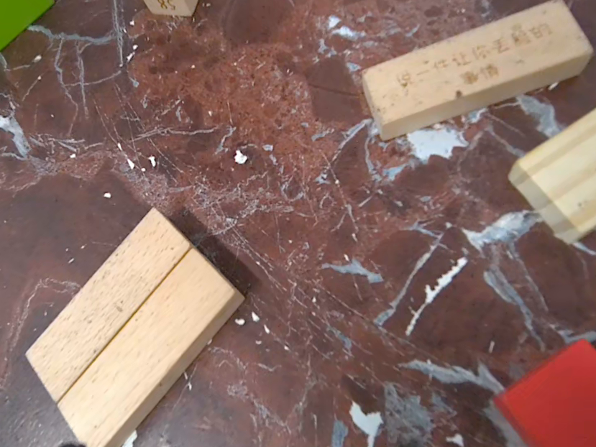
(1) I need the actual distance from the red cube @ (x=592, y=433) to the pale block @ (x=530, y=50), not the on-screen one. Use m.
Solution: 0.120 meters
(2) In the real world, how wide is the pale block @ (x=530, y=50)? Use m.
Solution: 0.028 meters
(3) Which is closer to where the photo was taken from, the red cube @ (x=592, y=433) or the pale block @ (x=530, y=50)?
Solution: the red cube
